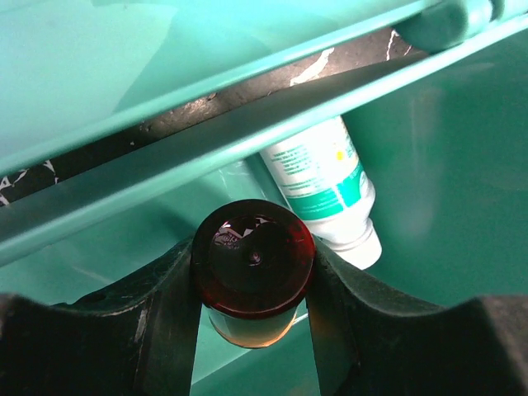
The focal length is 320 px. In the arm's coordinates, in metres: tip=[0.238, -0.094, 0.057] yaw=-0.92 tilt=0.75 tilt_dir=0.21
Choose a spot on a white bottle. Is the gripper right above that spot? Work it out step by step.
White bottle: at (322, 176)
Where the gripper would land: (254, 241)
Error right in the picture ≈ 0.031 m
Error up in the picture ≈ 0.029 m
Picture right, in the arm's axes = (cos(yaw), sin(yaw)) = (cos(-0.92), sin(-0.92)) = (0.606, -0.796)
Picture up, in the arm's axes = (-sin(yaw), cos(yaw)) = (0.796, 0.606)
Move = error right · picture right + error up · picture up = 0.031 · (0.606, -0.796) + 0.029 · (0.796, 0.606) = (0.042, -0.007) m
Goal = tip + move = (0.238, -0.094) + (0.042, -0.007) = (0.280, -0.101) m
Distance to move = √(0.042² + (-0.007)²) = 0.043 m
Lined up (within 0.02 m)? 0.043 ≥ 0.02, so no
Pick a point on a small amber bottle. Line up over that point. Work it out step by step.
Small amber bottle: at (253, 248)
Where the gripper would land: (254, 241)
Error right in the picture ≈ -0.010 m
Error up in the picture ≈ 0.008 m, after correcting for the viewing angle (in raw pixels, the point is below the landing spot)
Picture right, in the arm's axes = (cos(yaw), sin(yaw)) = (cos(-0.92), sin(-0.92)) = (0.606, -0.796)
Picture up, in the arm's axes = (-sin(yaw), cos(yaw)) = (0.796, 0.606)
Move = error right · picture right + error up · picture up = -0.010 · (0.606, -0.796) + 0.008 · (0.796, 0.606) = (0.000, 0.013) m
Goal = tip + move = (0.238, -0.094) + (0.000, 0.013) = (0.238, -0.081) m
Distance to move = √(0.000² + 0.013²) = 0.013 m
Lined up before moving (within 0.02 m)? 0.013 < 0.02, so yes
